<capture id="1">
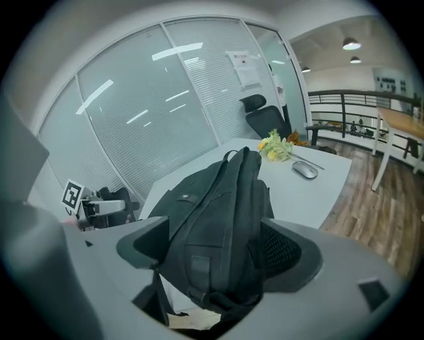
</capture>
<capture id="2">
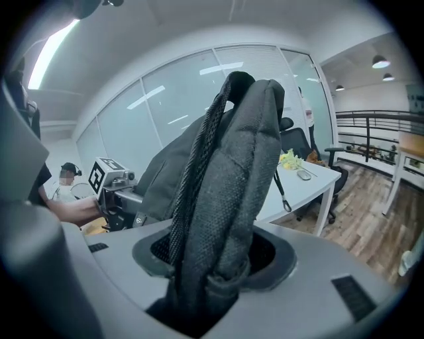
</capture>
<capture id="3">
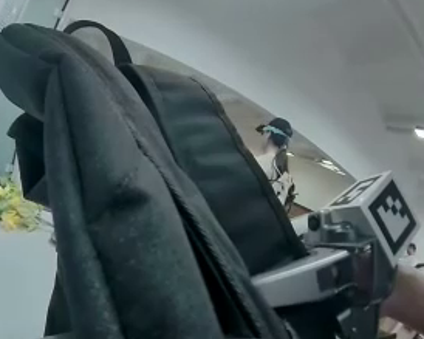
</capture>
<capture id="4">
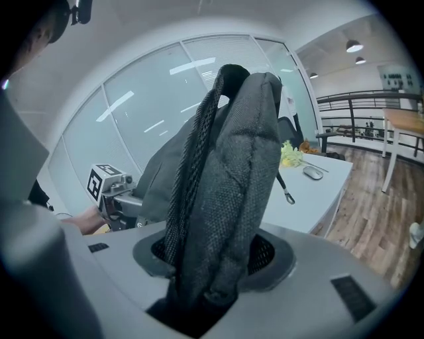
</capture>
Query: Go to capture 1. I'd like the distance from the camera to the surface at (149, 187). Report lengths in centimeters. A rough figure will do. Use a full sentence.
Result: The camera sees the surface at (149, 187) at a depth of 98 cm.
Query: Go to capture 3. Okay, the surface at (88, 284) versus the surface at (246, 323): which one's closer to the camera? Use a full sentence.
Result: Comparing the surface at (88, 284) and the surface at (246, 323), the smaller distance from the camera belongs to the surface at (88, 284).
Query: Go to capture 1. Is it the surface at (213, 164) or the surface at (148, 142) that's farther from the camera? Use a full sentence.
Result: Of the surface at (213, 164) and the surface at (148, 142), the one sitting further away is the surface at (148, 142).
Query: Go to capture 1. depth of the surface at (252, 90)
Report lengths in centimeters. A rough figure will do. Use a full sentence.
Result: The camera depth at the surface at (252, 90) is 98 cm.
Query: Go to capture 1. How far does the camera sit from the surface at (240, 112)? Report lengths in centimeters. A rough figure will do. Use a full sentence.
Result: Looking through the camera, the surface at (240, 112) is about 104 cm away.
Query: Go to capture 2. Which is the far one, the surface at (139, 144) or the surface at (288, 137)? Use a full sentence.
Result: Of the pair the surface at (139, 144) and the surface at (288, 137), the one farther out is the surface at (139, 144).
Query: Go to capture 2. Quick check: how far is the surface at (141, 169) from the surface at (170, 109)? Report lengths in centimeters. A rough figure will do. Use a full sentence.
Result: Measured in 3D, the distance from the surface at (141, 169) to the surface at (170, 109) is 96 cm.
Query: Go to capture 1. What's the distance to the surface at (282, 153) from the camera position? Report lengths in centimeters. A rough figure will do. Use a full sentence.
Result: The surface at (282, 153) sits 42 cm from the camera.
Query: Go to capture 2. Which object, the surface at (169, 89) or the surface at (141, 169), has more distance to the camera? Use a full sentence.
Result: Given the surface at (169, 89) and the surface at (141, 169), the farther one from the lens is the surface at (141, 169).
